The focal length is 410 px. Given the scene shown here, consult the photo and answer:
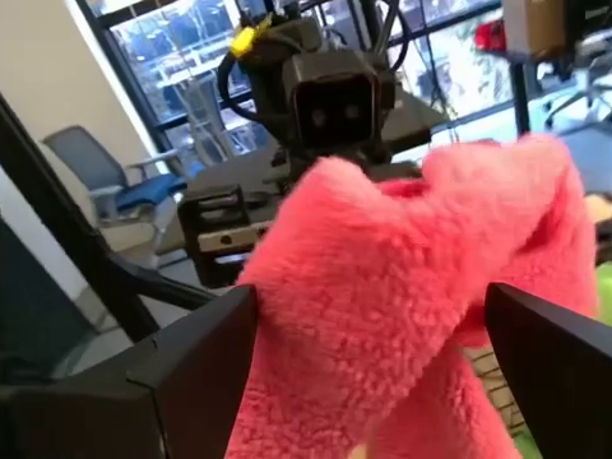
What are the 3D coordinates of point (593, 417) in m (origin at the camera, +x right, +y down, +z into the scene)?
(0.048, 0.031, 0.065)

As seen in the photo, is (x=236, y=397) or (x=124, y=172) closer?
(x=236, y=397)

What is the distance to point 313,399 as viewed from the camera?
0.105 meters

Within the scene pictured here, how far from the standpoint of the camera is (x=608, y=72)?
2.821 metres

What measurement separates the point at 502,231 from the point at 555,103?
12.025ft

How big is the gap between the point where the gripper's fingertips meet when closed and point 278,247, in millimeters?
29

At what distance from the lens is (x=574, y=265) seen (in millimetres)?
116

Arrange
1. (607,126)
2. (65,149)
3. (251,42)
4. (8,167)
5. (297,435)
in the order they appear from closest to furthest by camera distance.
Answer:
(297,435)
(251,42)
(8,167)
(607,126)
(65,149)

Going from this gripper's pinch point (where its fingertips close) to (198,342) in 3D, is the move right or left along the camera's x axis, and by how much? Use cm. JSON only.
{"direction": "left", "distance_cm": 3.8}

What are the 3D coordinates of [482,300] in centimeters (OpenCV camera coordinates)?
(4.7, 1.9, 10.6)

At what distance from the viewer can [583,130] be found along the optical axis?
2.767 metres

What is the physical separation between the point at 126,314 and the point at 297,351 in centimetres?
55.3

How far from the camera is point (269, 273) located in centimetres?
10.7

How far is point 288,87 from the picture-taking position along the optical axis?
22.6 centimetres

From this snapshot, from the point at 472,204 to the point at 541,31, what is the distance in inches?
90.69

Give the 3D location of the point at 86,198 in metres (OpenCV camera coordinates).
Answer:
(-1.628, -0.233, 3.198)

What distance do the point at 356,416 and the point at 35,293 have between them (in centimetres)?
283.7

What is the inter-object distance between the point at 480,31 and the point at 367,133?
8.992ft

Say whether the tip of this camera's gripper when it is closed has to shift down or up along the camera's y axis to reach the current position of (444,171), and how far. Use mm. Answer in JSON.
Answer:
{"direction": "up", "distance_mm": 34}

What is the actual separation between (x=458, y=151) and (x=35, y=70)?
144.42 inches

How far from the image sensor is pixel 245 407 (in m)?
0.111

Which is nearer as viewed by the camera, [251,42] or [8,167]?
[251,42]

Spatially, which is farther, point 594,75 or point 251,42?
point 594,75

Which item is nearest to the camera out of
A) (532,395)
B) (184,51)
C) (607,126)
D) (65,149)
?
(532,395)

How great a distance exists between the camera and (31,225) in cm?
277.5

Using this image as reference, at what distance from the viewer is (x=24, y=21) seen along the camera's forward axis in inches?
116.04

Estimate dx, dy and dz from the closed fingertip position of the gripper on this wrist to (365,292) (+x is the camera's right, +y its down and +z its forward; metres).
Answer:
(-0.005, -0.003, -0.010)
